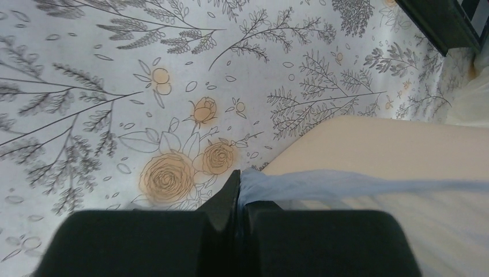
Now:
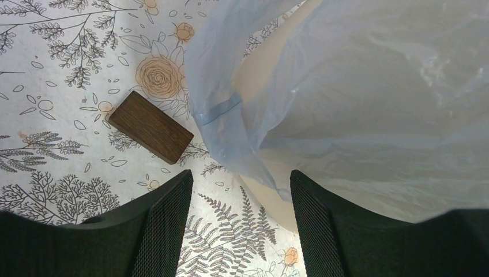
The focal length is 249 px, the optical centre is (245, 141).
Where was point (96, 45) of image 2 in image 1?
[88, 156]
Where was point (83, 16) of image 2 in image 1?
[69, 119]
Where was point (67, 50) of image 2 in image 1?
[52, 171]
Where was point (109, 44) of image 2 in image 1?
[105, 151]
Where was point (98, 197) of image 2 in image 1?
out of view
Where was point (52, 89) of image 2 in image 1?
[38, 224]
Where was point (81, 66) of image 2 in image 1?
[71, 187]
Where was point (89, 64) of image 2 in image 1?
[81, 182]
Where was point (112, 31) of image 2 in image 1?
[108, 132]
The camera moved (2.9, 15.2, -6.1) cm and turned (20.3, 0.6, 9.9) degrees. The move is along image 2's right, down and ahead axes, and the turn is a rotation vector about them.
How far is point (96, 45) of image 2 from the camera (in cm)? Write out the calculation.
Same point in image 1: (88, 156)
Lens distortion: small
Corrected for the turn = (88, 156) rotated by (-20.3, -0.6, -9.9) degrees = (80, 282)
Shift in y = 282 - 45 = 237 px
Pixels from centre = 282 - 141 = 141 px
Depth = (focal length * move down - pixels from centre * move ahead) / shift = (249 * 15.2 - 141 * (-6.1)) / 237 = (3784.8 - (-860.1)) / 237 = 4644.9 / 237 = 19.6 cm
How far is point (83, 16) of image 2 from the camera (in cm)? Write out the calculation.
Same point in image 1: (69, 119)
Lens distortion: small
Corrected for the turn = (69, 119) rotated by (-20.3, -0.6, -9.9) degrees = (62, 242)
Shift in y = 242 - 16 = 226 px
Pixels from centre = 242 - 141 = 101 px
Depth = (focal length * move down - pixels from centre * move ahead) / shift = (249 * 15.2 - 101 * (-6.1)) / 226 = (3784.8 - (-616.1)) / 226 = 4400.9 / 226 = 19.5 cm
